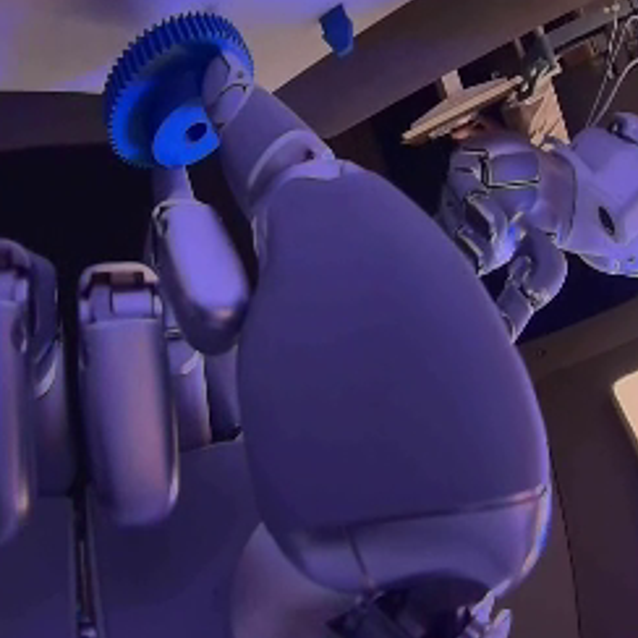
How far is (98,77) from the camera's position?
5.62 inches

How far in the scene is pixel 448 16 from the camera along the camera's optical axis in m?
0.292

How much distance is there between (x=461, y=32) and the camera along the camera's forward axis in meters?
0.355

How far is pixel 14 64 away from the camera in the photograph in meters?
0.097

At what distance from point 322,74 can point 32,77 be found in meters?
0.272

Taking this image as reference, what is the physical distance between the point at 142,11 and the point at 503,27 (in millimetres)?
508

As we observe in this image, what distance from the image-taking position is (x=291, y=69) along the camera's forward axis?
261 mm

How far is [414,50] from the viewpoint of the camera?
0.361 meters

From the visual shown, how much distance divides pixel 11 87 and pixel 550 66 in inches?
60.01

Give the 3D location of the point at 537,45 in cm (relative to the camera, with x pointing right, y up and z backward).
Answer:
(85.4, 75.5, -102.2)

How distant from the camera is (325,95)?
389 mm

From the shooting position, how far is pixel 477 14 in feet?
1.020

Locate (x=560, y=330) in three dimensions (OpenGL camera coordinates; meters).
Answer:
(2.049, -0.161, -2.672)

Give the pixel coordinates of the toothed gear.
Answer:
[171,87]
